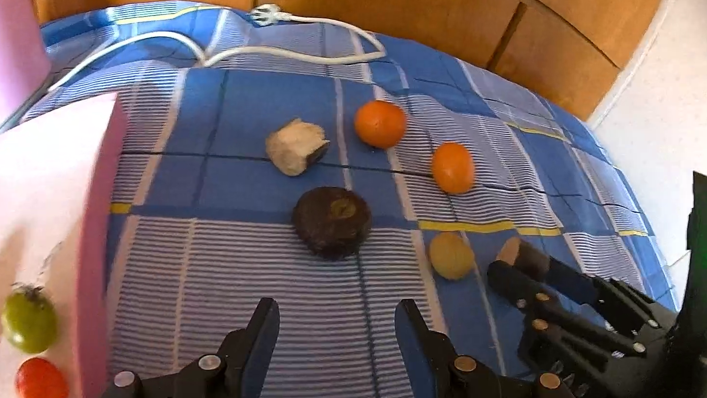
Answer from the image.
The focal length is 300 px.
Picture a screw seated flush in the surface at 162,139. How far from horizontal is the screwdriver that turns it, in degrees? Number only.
90
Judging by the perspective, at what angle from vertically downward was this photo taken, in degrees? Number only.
43
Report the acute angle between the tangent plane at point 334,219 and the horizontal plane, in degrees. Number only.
10
